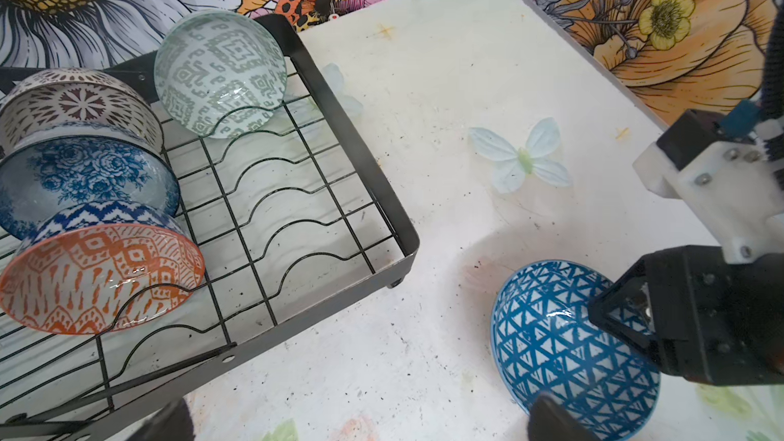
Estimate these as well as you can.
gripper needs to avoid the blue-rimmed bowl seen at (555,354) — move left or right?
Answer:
Left.
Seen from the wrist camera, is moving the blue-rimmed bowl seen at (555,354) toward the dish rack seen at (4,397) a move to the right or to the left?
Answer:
Left.
